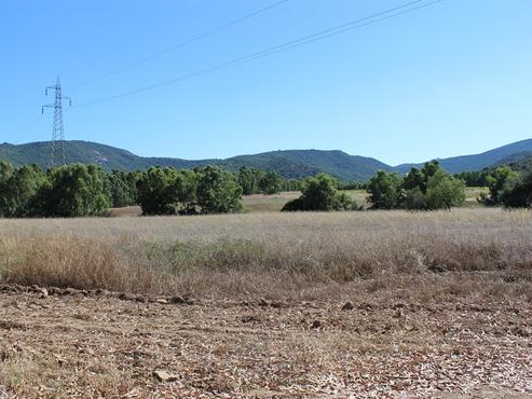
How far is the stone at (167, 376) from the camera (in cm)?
458.6
